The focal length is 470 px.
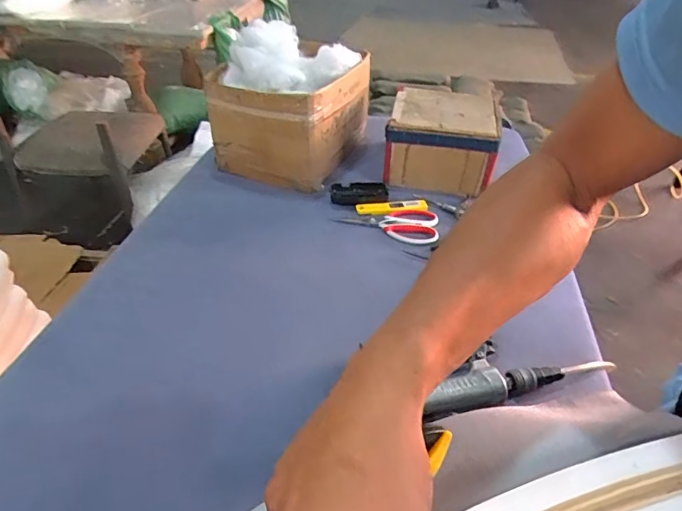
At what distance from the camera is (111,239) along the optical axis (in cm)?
218.7

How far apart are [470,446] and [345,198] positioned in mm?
615

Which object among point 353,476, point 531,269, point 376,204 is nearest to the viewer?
point 353,476

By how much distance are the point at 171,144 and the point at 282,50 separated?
1.905 m

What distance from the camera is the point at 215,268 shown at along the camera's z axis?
30.11 inches

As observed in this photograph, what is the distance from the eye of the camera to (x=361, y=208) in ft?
2.900

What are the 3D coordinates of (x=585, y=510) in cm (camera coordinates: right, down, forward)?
(14.5, 15.2, 28.3)

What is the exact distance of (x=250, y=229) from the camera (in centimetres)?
84.3

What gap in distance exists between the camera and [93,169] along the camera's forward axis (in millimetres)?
1786

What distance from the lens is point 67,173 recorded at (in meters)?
1.800

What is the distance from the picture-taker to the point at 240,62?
918 mm

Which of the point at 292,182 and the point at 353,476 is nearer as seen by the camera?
the point at 353,476

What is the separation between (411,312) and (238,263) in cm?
54.9

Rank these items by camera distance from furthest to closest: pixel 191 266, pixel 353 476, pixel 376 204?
pixel 376 204
pixel 191 266
pixel 353 476

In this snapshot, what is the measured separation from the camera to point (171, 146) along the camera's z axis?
8.684ft

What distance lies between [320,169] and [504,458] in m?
0.727

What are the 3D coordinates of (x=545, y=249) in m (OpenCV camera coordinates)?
(0.133, -0.004, 0.309)

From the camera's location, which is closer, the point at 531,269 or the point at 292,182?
the point at 531,269

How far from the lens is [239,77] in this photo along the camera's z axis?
0.904 metres

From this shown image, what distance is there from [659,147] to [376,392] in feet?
0.748

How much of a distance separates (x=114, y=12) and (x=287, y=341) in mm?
2480

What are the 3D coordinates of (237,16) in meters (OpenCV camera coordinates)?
(-0.499, -1.146, 2.244)

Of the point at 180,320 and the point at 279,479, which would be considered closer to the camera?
the point at 279,479
